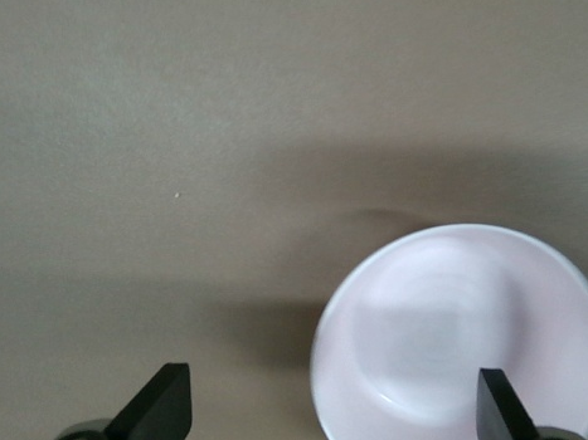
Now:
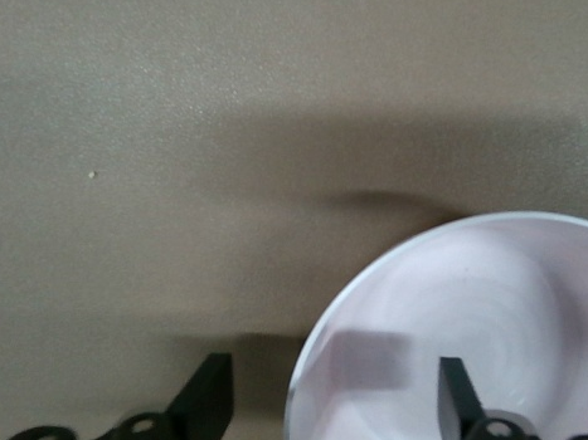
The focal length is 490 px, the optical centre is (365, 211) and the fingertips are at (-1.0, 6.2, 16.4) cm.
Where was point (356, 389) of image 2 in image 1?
[360, 352]
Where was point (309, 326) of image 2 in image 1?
[325, 300]
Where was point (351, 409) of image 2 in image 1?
[357, 367]
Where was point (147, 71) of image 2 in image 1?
[218, 123]
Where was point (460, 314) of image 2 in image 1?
[436, 298]
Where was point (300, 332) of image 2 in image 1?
[319, 303]
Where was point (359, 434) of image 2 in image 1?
[362, 385]
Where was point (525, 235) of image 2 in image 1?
[482, 242]
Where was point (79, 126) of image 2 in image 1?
[170, 161]
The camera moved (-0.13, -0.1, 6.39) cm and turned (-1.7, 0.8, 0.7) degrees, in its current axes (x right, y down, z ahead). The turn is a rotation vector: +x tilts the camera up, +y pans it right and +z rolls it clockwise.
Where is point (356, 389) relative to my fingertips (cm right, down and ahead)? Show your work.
In image 1: (360, 352)
Lens distortion: small
Corrected for the turn = (360, 352) rotated by (1.7, -0.8, -0.7) degrees = (355, 337)
Parallax in y = 337 - 389 = -52 px
Pixels from centre = 337 - 211 = 126 px
Depth = (focal length × move down - pixels from centre × move ahead) / parallax = (490 × (-0.1) - 126 × 6.39) / (-52) = (-49 - 805.14) / (-52) = -854.14 / (-52) = 16.4 cm
Right of the camera = (x - centre x) × depth / focal length = (356 - 365) × 16.4 / 490 = -0.3 cm
Down from the camera = (y - centre y) × depth / focal length = (389 - 211) × 16.4 / 490 = 6.0 cm
From the fingertips = (right, down, depth) - fingertips = (-0.3, 6.0, 16.4) - (-1.0, 6.2, 16.4) = (0.7, -0.2, 0.0) cm
Between the fingers? yes
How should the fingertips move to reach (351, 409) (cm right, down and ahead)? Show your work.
In image 1: (357, 367)
Lens distortion: small
Corrected for the turn = (357, 367) rotated by (1.7, -0.8, -0.7) degrees = (352, 351)
Parallax in y = 351 - 409 = -58 px
Pixels from centre = 351 - 211 = 140 px
Depth = (focal length × move down - pixels from centre × move ahead) / parallax = (490 × (-0.1) - 140 × 6.39) / (-58) = (-49 - 894.6) / (-58) = -943.6 / (-58) = 16.3 cm
Right of the camera = (x - centre x) × depth / focal length = (351 - 365) × 16.3 / 490 = -0.5 cm
Down from the camera = (y - centre y) × depth / focal length = (409 - 211) × 16.3 / 490 = 6.6 cm
From the fingertips = (right, down, depth) - fingertips = (-0.5, 6.6, 16.3) - (-1.0, 6.2, 16.4) = (0.5, 0.4, -0.1) cm
Between the fingers? yes
